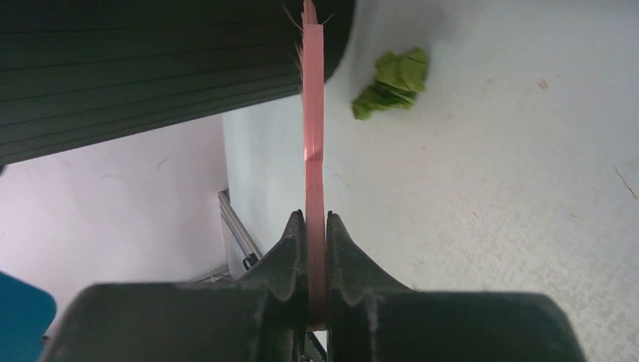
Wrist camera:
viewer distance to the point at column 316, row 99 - 15.1 cm
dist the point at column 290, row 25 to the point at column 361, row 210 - 17.6 cm
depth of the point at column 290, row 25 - 21.7 cm
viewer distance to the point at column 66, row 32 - 15.1 cm
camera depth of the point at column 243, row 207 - 67.1 cm
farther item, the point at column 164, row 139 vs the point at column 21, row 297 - the point at column 164, row 139
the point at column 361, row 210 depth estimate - 31.7 cm
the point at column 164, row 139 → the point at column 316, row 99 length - 62.2 cm
